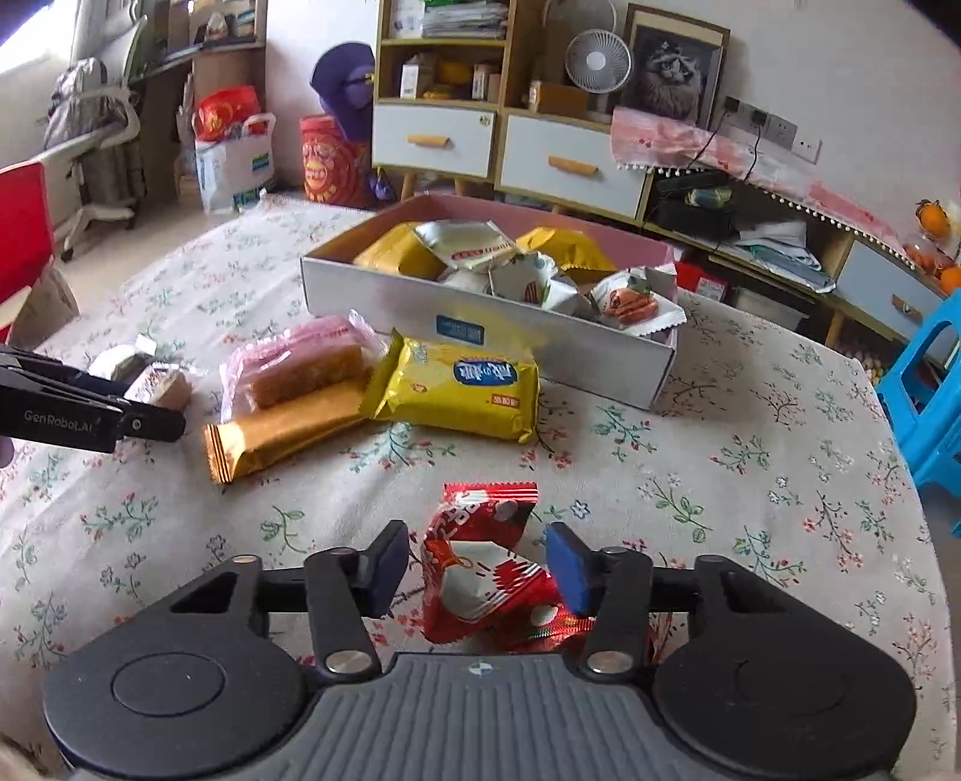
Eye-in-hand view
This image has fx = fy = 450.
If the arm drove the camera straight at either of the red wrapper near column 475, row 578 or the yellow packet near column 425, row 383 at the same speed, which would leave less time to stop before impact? the red wrapper
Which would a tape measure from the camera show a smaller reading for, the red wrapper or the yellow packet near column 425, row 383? the red wrapper
